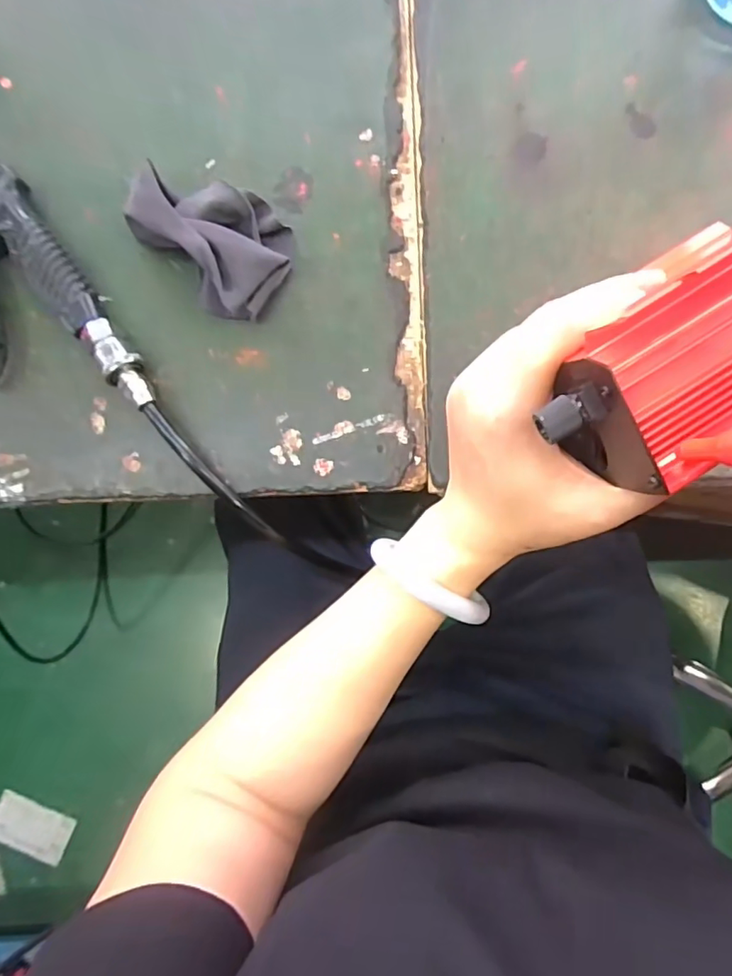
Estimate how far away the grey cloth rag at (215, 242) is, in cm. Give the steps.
Edges: (144, 167), (274, 296)
Actual span ≈ 10.7 cm
Apparent span = √((274 − 144)² + (296 − 167)²) = 183 px
Focal length ≈ 550 px
Depth = focal length × actual span ÷ apparent span = 550 × 10.7 ÷ 183 = 32.2 cm
